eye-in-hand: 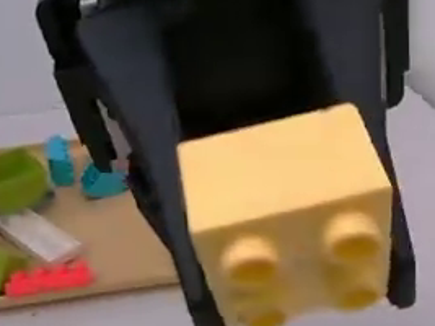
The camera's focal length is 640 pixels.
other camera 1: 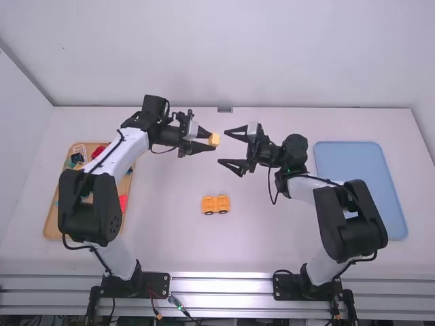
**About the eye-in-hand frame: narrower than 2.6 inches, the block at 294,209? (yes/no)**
yes

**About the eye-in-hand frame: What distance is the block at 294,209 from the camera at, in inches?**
4.0 inches

